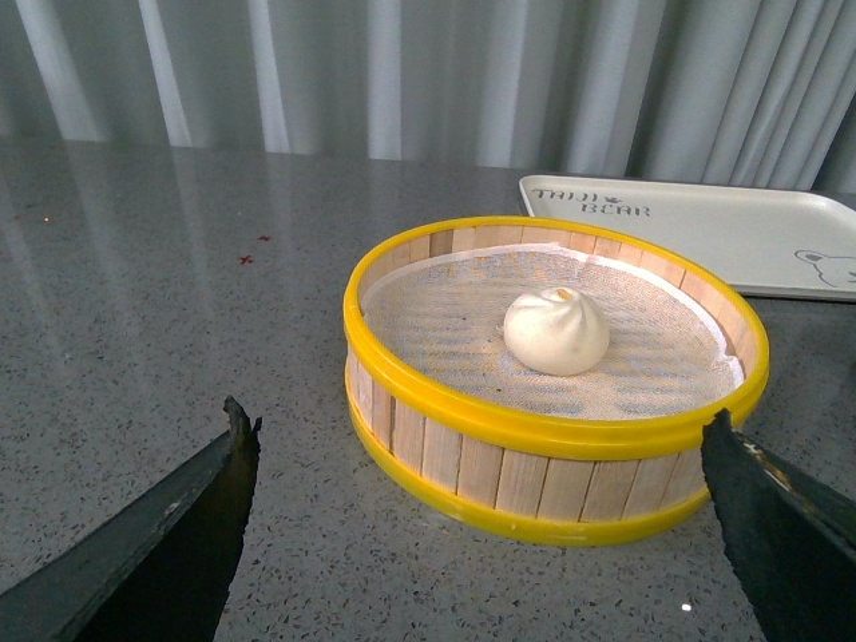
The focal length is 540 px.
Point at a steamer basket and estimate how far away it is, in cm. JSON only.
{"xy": [515, 474], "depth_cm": 21.3}
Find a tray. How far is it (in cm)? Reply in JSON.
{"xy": [771, 241], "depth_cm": 55.9}
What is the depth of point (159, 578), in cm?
6.8
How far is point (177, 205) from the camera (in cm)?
55.7
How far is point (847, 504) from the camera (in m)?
0.076
